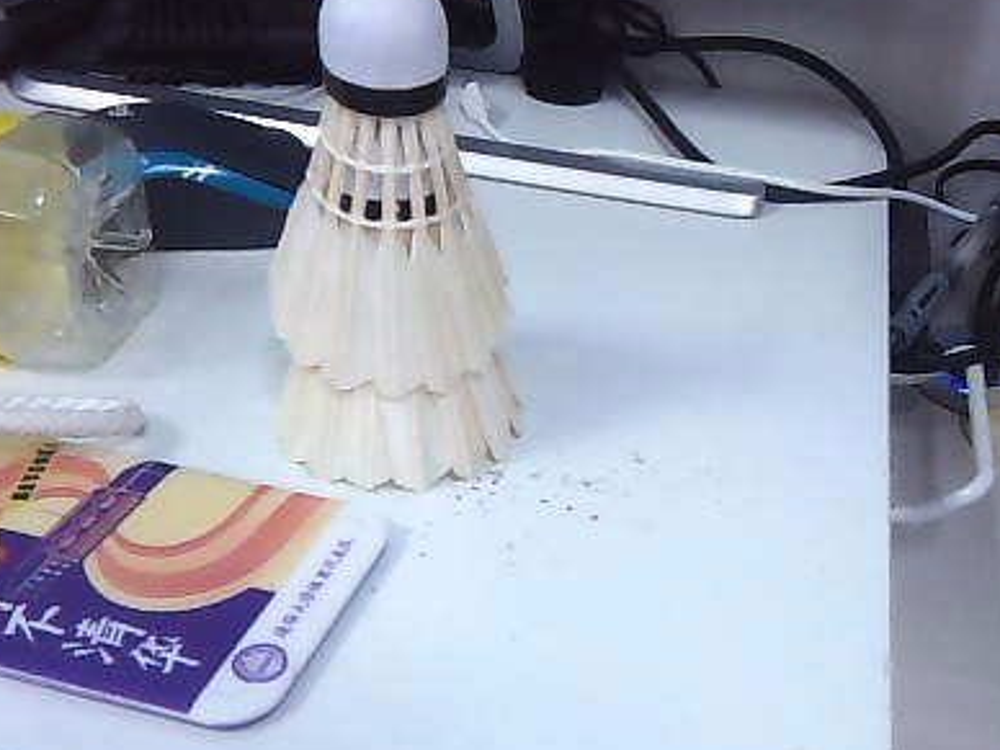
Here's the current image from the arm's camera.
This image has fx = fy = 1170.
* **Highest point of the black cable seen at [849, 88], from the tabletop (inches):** 0.9
